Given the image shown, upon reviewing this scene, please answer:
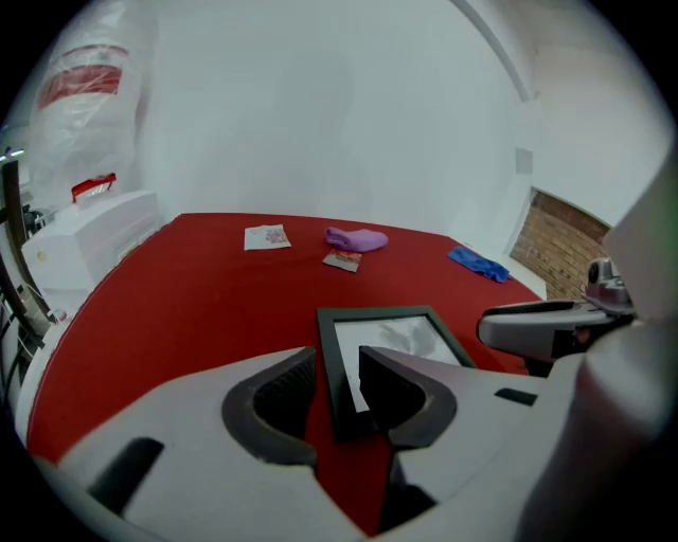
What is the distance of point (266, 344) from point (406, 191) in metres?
0.672

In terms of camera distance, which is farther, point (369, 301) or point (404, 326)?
point (369, 301)

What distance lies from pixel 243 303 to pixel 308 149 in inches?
17.78

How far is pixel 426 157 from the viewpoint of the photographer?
516mm

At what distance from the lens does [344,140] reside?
0.409 meters

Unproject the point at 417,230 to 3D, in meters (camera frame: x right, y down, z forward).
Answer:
(0.370, -0.188, 0.697)

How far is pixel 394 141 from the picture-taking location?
0.451 meters

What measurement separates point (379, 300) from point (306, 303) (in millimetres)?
100

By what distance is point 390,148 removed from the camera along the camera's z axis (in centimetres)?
46.2

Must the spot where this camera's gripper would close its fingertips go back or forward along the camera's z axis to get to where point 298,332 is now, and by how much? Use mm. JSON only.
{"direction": "forward", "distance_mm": 37}

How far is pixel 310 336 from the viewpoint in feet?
0.484

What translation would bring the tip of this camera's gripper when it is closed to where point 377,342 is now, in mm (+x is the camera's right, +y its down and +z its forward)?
(29, 16, 34)

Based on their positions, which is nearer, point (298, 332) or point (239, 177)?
point (298, 332)

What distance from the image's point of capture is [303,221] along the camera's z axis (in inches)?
17.42

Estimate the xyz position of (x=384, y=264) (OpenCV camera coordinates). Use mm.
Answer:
(90, -12, 314)

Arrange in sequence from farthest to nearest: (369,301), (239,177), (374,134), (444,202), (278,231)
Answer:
1. (444,202)
2. (374,134)
3. (239,177)
4. (278,231)
5. (369,301)

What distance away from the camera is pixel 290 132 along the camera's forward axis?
35.3 centimetres

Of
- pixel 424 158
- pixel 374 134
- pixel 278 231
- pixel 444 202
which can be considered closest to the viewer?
pixel 278 231

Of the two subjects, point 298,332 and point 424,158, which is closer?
point 298,332

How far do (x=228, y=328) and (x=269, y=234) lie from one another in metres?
0.226

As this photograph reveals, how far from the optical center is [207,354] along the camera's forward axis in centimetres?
10.3

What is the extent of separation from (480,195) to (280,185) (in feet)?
3.601

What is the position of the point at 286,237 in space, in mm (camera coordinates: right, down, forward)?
(-109, -67, 318)

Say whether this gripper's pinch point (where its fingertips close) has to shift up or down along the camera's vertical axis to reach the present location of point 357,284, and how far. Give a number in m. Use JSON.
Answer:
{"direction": "up", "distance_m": 0.032}

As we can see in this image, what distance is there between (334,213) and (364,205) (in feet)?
0.388

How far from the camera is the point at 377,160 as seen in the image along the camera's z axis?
473 millimetres

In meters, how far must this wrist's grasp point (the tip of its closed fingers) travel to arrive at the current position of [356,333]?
0.039
